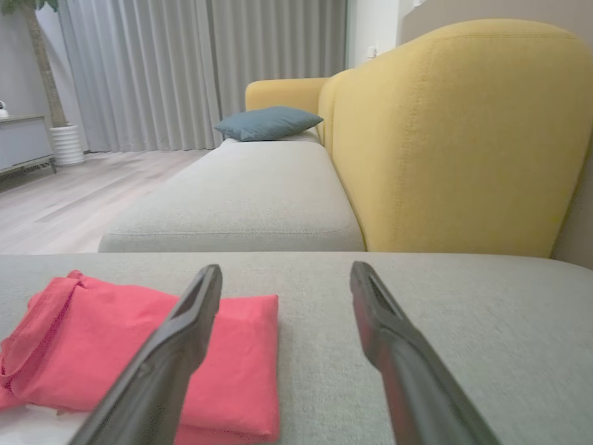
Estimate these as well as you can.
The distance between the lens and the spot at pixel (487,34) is 0.48 m.
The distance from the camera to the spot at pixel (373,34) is 2.16 m.
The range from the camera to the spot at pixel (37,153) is 2.60 m.
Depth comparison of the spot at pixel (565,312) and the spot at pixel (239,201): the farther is the spot at pixel (239,201).
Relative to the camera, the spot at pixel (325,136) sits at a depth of 1.77 m.
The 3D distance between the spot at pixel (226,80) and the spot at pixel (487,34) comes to 3.50 m.
